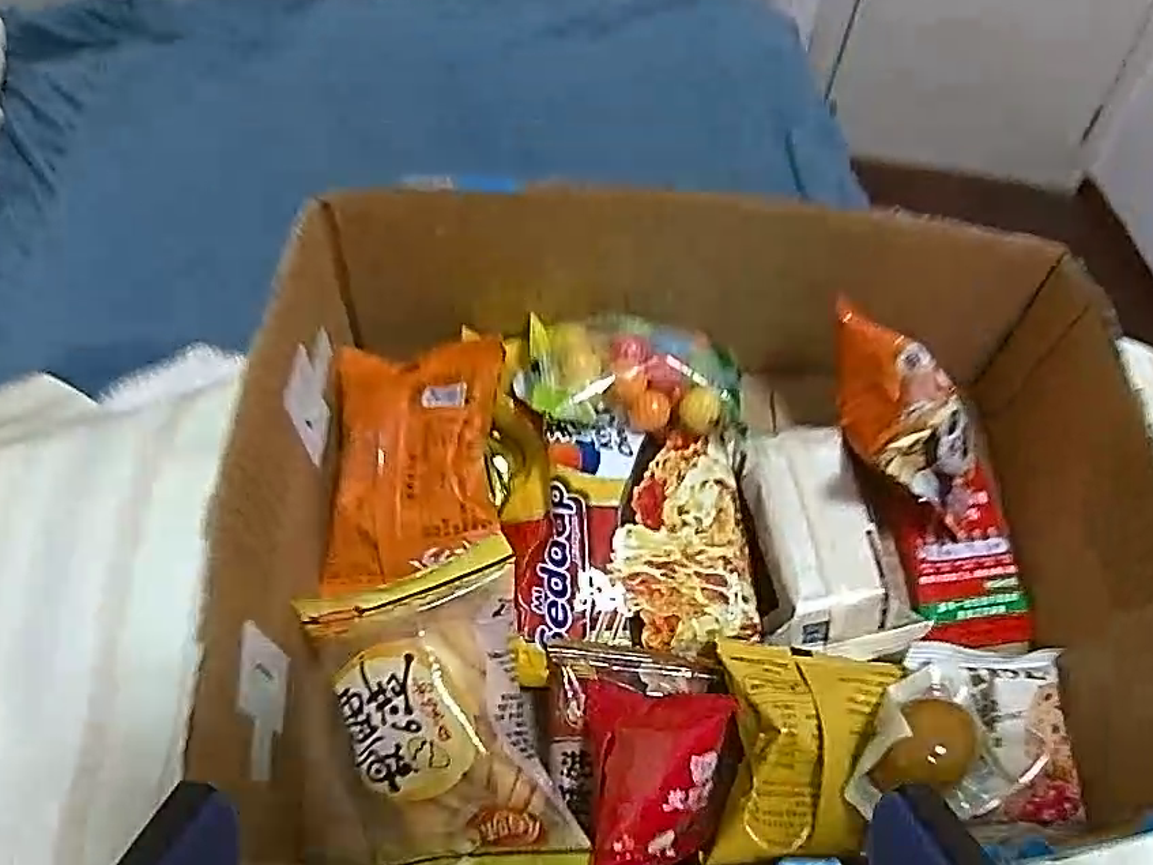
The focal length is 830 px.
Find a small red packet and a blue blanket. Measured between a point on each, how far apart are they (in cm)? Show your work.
Small red packet: at (654, 747), depth ≈ 26.3 cm
Blue blanket: at (162, 138), depth ≈ 98.4 cm
Offset across the image ≈ 88.1 cm
Depth offset = 98.4 - 26.3 = 72.1 cm
Straight-line distance = sqrt(offset across the image^2 + depth offset^2) = sqrt(88.1^2 + 72.1^2) = 113.8 cm
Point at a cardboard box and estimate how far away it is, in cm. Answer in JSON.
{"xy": [390, 274], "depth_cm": 34.1}
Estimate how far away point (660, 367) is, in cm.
33.1
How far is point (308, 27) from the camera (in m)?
1.10
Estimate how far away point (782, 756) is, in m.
0.28
